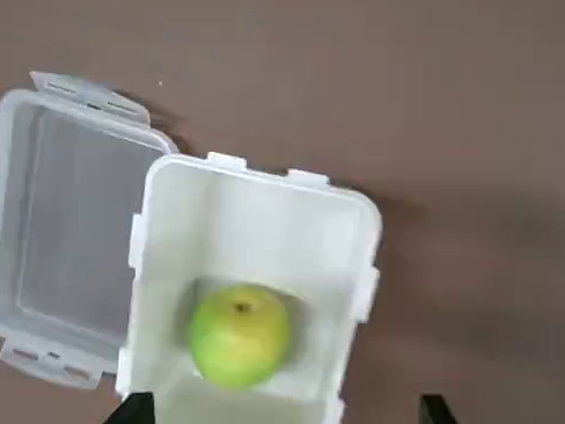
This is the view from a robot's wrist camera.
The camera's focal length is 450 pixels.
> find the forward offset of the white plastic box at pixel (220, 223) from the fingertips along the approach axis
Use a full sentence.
The along-axis distance from the fingertips to the white plastic box at pixel (220, 223) works out to 0.237 metres.
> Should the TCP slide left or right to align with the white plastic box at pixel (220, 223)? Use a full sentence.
Measured against the claw, the white plastic box at pixel (220, 223) lies left.
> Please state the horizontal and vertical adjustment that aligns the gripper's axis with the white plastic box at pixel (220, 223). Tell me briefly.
It's 0.076 metres to the left and 0.049 metres up.
